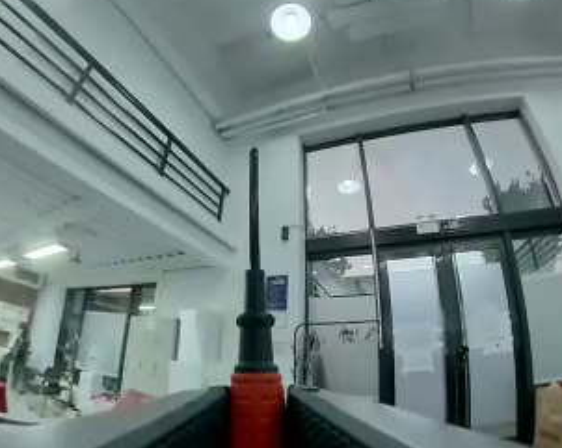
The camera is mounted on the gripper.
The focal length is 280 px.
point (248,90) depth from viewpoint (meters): 4.753
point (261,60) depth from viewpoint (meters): 4.239
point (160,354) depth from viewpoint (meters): 3.233
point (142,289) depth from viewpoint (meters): 4.325
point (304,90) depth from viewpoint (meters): 4.509
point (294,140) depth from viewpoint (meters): 4.362
